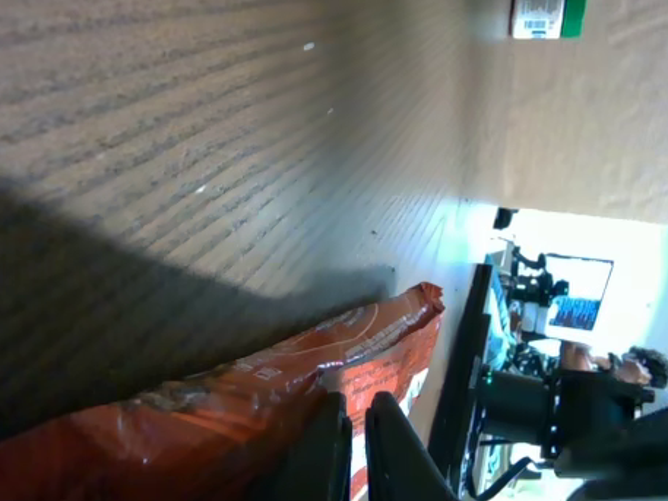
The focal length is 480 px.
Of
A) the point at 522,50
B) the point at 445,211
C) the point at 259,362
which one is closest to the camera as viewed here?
the point at 259,362

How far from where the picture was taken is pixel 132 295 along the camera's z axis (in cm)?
6.5

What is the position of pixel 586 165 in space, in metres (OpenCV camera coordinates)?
(0.462, -0.155, 0.843)

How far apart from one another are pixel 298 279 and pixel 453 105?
0.692 ft

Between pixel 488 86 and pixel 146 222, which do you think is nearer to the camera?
pixel 146 222

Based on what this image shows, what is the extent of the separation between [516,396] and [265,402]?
40.7 cm

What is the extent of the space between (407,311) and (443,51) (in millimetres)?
154

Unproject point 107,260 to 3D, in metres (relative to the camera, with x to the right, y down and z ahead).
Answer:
(-0.028, 0.001, 0.060)

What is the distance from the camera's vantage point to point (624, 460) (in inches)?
3.95

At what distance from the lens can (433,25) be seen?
0.680ft

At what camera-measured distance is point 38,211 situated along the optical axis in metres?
0.05

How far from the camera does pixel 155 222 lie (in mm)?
67

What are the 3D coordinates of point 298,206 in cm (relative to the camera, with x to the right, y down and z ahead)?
(-0.8, -1.0, 10.9)

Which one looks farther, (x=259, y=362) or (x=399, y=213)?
(x=399, y=213)

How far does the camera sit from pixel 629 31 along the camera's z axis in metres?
0.72

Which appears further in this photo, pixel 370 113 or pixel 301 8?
pixel 370 113

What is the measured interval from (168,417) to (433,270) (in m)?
0.25

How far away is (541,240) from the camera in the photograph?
2.54m

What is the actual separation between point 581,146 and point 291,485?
92.0 centimetres

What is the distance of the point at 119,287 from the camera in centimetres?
6.3

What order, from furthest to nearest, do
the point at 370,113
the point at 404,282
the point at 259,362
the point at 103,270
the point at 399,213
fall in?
the point at 404,282 → the point at 399,213 → the point at 370,113 → the point at 259,362 → the point at 103,270

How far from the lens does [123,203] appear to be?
6.1 cm

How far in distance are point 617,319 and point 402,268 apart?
2.84 m
